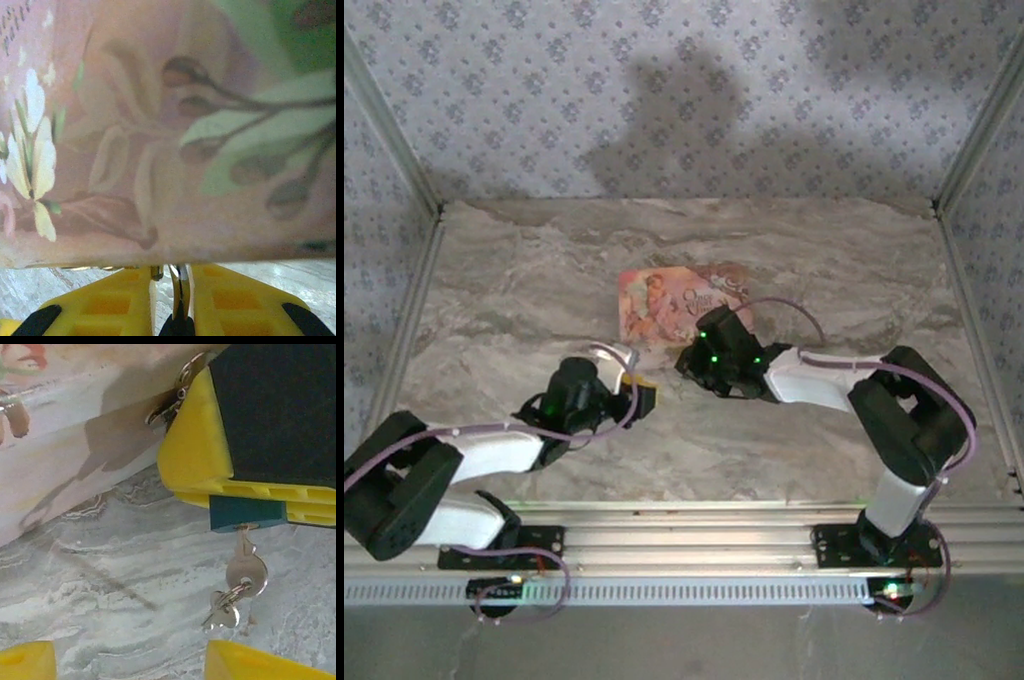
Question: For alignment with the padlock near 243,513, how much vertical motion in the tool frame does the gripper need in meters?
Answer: 0.017 up

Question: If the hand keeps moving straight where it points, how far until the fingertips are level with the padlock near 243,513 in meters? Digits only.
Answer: 0.044

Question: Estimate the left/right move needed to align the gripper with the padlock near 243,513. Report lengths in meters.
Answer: 0.037 right

